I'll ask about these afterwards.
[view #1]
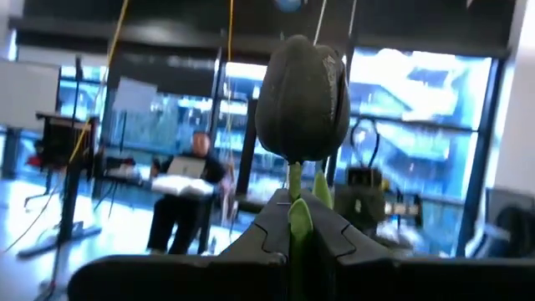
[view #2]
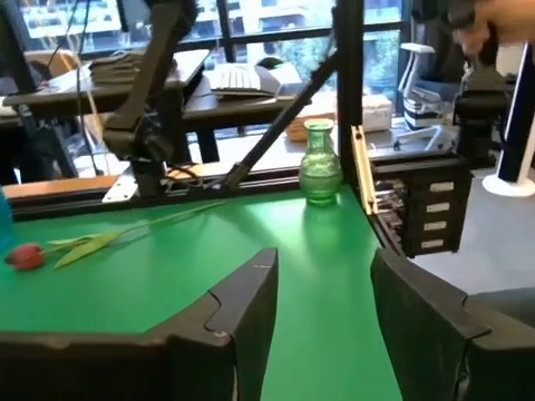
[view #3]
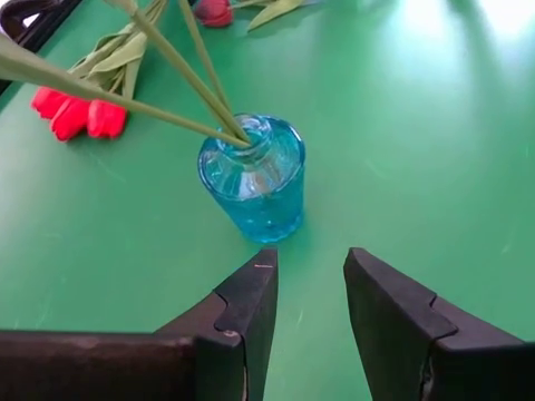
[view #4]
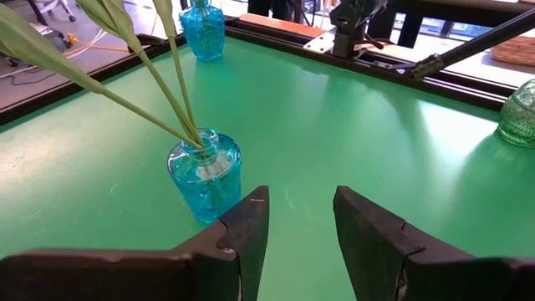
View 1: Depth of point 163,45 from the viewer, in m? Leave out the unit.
3.35
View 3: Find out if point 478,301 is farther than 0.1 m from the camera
yes
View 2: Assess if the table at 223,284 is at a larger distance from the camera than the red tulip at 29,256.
no
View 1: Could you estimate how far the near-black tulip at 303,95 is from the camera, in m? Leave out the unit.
0.09
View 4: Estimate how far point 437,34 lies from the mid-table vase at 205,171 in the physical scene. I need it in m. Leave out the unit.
3.35
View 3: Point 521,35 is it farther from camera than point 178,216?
yes
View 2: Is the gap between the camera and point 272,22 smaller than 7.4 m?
yes
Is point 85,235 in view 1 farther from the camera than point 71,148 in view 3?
yes
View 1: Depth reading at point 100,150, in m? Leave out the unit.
2.09
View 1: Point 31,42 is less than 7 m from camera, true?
yes
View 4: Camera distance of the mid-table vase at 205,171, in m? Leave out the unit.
0.25
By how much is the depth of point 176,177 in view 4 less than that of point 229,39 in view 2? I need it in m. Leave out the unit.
2.96
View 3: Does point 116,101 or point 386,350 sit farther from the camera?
point 116,101
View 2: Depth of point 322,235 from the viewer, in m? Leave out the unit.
0.53
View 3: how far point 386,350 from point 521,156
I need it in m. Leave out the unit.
0.29
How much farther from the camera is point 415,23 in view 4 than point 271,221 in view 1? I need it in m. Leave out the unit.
1.09
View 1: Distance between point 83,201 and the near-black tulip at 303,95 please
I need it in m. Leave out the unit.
4.51
